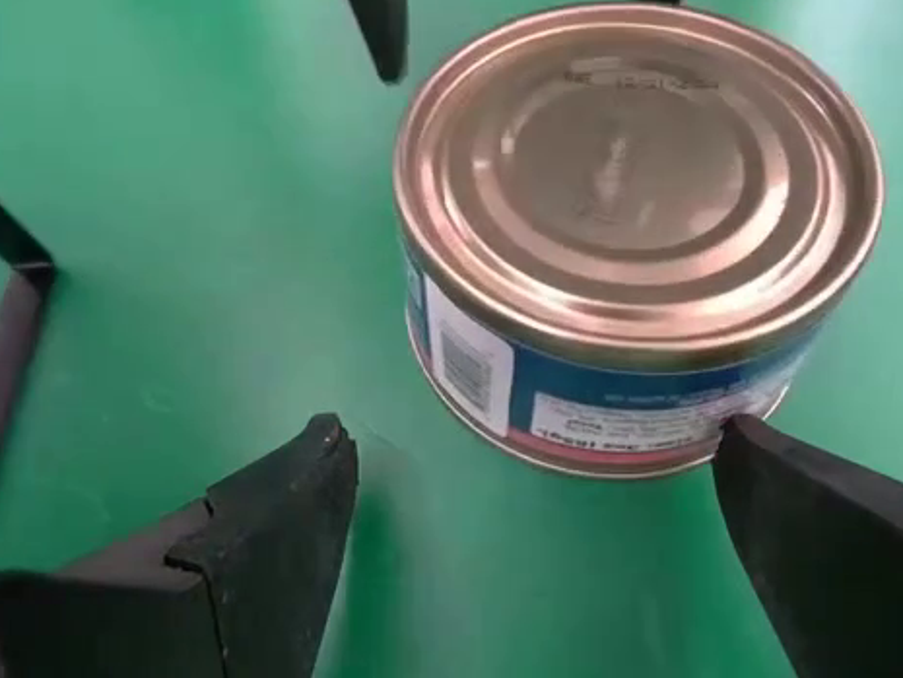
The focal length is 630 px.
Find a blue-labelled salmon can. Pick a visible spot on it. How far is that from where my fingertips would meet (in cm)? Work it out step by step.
Where the fingertips would meet: pixel (534, 448), depth ≈ 11.0 cm
Blue-labelled salmon can: pixel (639, 179), depth ≈ 9.5 cm
Forward = object depth − fingertip depth = 9.5 − 11.0 = -1.5 cm
Right of the fingertips ≈ 1.5 cm
Down from the fingertips ≈ -4.3 cm
Distance = √(forward² + right² + down²) = √((-1.5)² + 1.5² + (-4.3)²) = 4.8 cm
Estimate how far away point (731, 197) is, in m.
0.093
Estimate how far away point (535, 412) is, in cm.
9.9
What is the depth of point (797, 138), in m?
0.097
